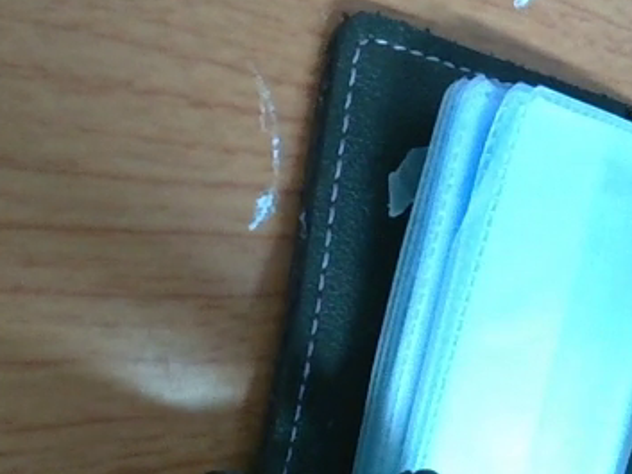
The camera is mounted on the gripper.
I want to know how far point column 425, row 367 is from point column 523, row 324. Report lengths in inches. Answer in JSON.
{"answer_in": 0.7}
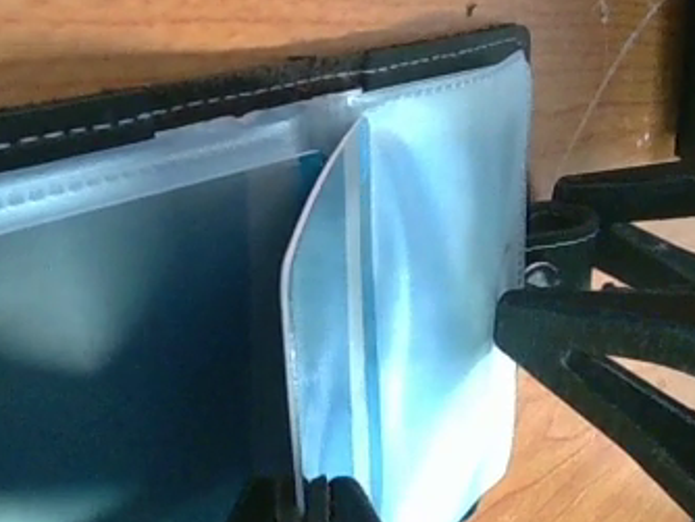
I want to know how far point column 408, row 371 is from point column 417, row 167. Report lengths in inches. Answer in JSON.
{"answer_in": 1.4}
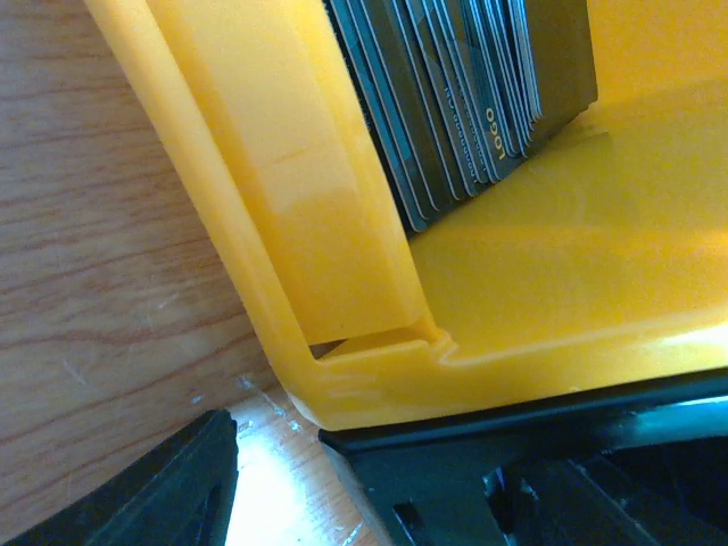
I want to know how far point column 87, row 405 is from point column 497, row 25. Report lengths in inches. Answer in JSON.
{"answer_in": 5.3}
